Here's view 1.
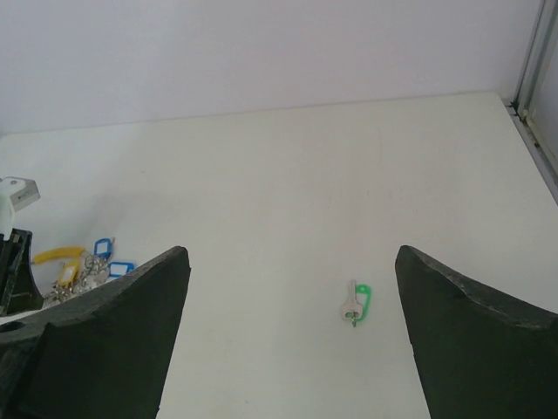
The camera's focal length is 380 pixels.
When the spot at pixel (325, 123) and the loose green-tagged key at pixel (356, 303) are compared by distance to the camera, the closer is the loose green-tagged key at pixel (356, 303).
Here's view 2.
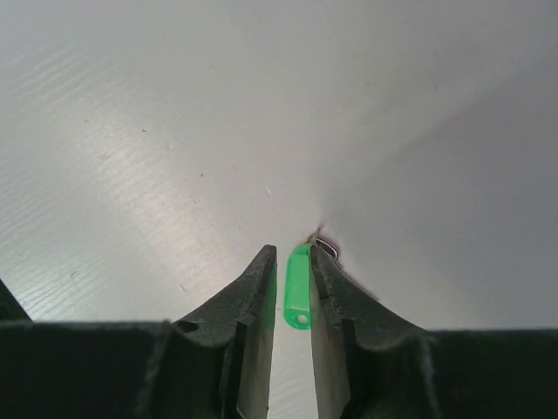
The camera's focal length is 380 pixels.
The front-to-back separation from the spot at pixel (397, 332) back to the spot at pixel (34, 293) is 0.16 m.
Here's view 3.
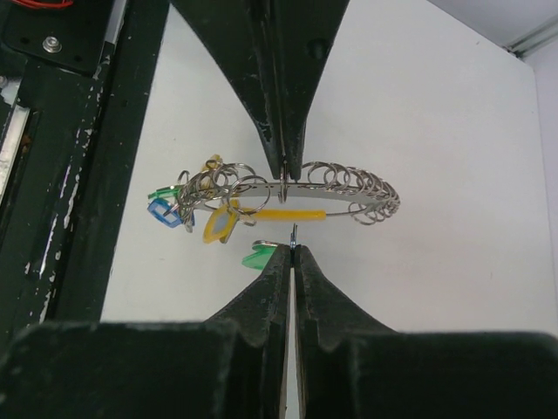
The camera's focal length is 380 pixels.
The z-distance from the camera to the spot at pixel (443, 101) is 0.59 m.
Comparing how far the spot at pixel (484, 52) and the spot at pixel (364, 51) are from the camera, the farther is the spot at pixel (484, 52).
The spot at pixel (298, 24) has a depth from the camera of 0.11 m.
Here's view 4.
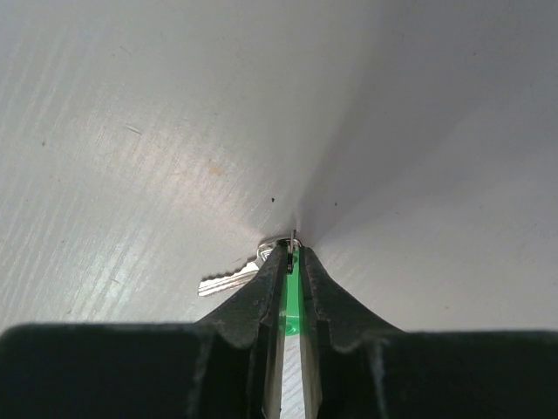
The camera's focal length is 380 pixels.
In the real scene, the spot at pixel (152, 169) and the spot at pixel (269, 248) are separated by 0.06 m, point to point.
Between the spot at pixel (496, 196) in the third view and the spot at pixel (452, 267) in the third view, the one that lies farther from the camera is the spot at pixel (496, 196) in the third view.
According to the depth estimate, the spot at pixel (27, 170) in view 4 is 0.15 m from the camera.
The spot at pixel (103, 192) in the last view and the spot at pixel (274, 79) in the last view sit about 0.08 m from each other.
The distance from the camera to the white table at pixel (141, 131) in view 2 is 0.20 m.
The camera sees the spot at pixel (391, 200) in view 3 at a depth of 0.22 m.
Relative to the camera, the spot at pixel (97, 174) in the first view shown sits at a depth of 0.72 m.
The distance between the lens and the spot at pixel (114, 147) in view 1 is 0.78 m.
